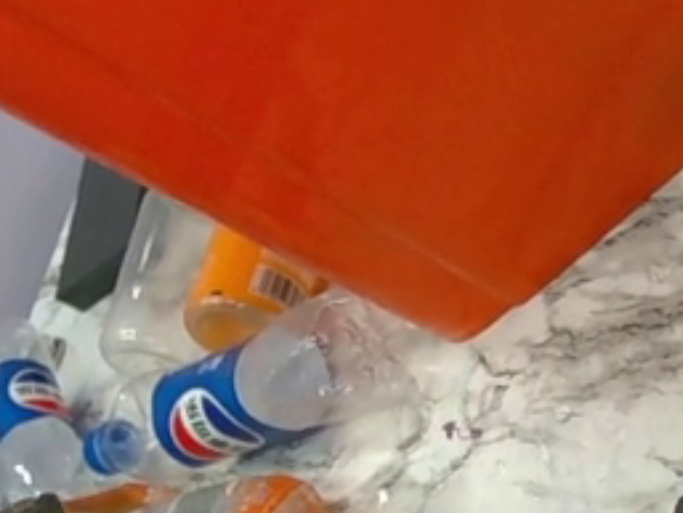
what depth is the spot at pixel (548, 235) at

It's 43.7cm away.

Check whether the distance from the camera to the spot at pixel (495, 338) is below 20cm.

no

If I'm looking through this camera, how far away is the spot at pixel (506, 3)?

Depth: 36.0cm.

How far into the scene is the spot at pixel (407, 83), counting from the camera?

Approximately 37.2cm.

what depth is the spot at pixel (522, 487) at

About 41.5cm from the camera.

